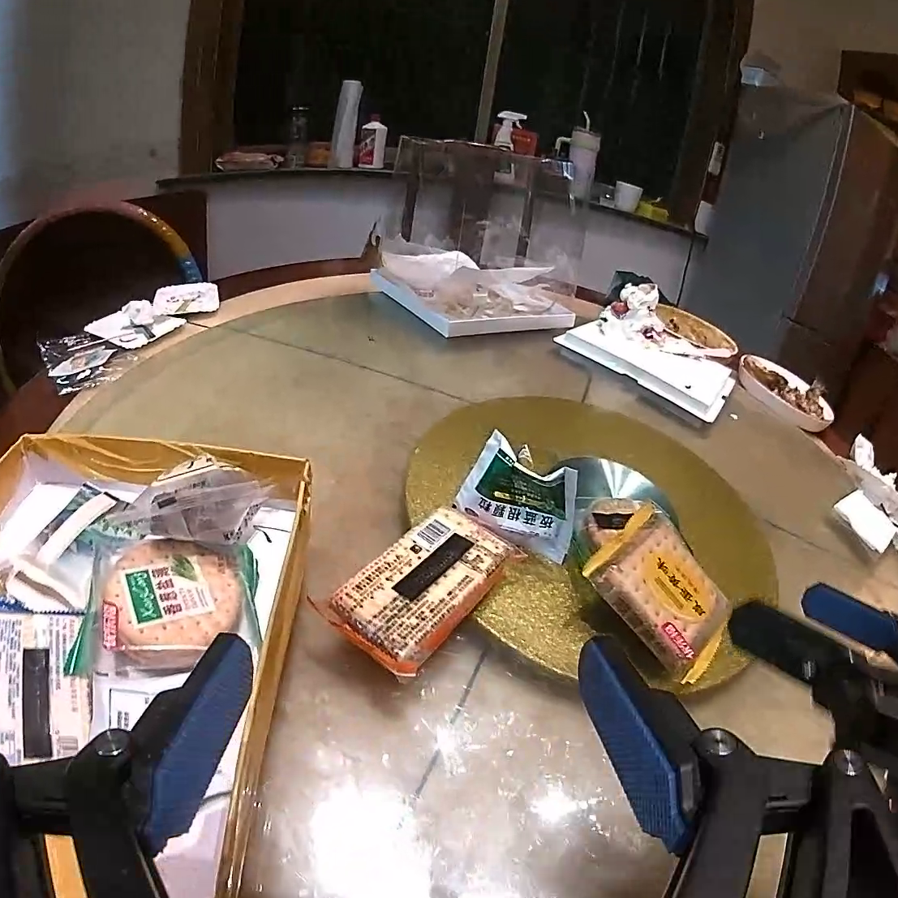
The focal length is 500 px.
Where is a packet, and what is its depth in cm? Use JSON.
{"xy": [526, 507], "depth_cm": 30.8}
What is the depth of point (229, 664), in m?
0.10
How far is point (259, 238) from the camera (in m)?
1.30
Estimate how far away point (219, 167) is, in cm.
112.3
